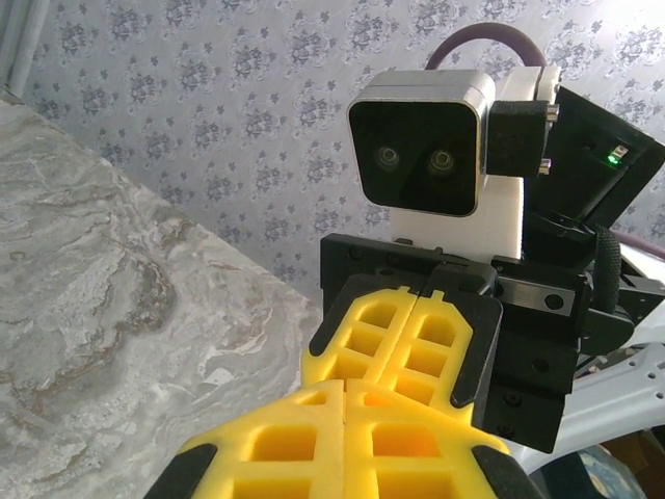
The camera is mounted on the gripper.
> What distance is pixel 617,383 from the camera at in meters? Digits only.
0.377
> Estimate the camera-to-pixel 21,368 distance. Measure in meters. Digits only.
0.330
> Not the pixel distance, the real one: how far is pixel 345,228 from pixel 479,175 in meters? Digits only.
0.548
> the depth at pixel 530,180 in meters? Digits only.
0.191
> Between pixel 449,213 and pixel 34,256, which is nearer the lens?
pixel 449,213
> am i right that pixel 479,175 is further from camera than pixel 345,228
Nope
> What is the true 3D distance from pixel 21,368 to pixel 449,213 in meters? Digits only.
0.369
